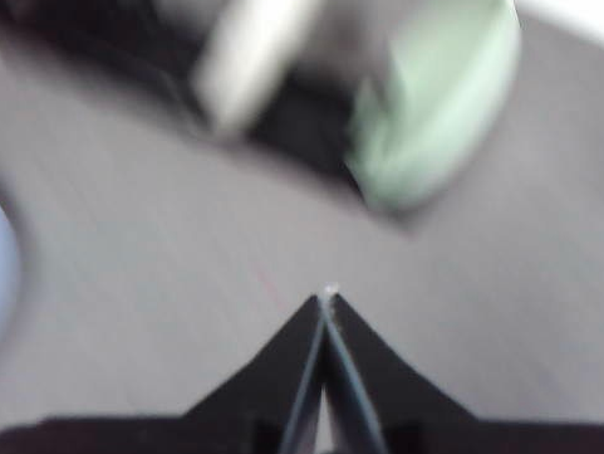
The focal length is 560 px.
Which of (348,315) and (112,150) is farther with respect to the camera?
(112,150)

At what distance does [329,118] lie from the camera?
1.898 ft

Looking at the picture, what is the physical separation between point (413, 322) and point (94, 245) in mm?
275

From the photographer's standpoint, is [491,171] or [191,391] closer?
[191,391]

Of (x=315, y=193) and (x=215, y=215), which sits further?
(x=315, y=193)

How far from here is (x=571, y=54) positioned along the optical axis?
2.436 ft

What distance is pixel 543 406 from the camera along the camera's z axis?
490 millimetres

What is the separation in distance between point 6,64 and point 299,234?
303mm

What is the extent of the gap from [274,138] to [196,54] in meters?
0.12

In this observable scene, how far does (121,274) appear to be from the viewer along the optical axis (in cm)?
45.7

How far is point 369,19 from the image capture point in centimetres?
67.4

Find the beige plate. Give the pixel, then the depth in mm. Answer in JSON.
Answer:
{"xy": [261, 13], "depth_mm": 381}

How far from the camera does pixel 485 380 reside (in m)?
0.49

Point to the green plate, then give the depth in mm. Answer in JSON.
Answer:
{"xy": [431, 102], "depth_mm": 483}

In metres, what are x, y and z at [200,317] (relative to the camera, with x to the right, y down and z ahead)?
(-0.080, 0.071, 0.456)

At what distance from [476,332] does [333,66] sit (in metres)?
0.32

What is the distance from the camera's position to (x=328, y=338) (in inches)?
4.37

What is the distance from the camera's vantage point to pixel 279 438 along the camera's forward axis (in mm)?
74

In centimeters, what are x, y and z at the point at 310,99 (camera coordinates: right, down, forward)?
(0.9, -13.2, 58.3)
